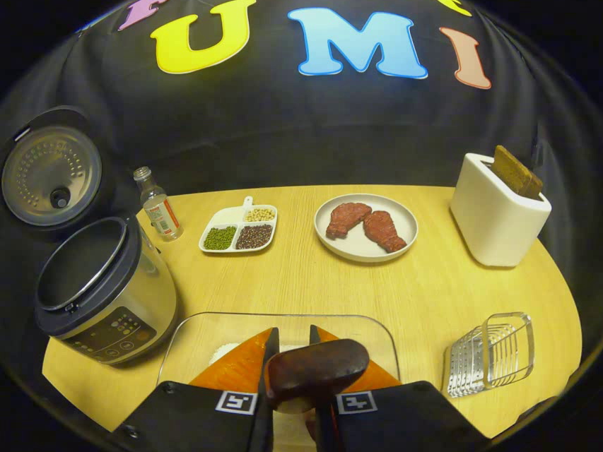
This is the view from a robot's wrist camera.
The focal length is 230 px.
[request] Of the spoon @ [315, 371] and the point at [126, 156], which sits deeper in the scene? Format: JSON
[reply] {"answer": "point at [126, 156]"}
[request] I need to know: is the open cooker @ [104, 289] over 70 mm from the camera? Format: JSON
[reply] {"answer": true}
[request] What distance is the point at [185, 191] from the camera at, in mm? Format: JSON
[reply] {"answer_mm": 661}
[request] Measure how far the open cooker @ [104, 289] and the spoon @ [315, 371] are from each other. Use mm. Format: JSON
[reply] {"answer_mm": 236}
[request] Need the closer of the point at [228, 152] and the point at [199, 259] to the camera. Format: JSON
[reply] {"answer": "point at [199, 259]"}
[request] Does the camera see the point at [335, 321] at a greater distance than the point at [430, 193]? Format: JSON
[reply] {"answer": false}
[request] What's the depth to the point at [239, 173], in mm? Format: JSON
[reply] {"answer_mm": 629}
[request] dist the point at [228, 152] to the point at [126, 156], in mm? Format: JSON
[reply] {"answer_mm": 392}
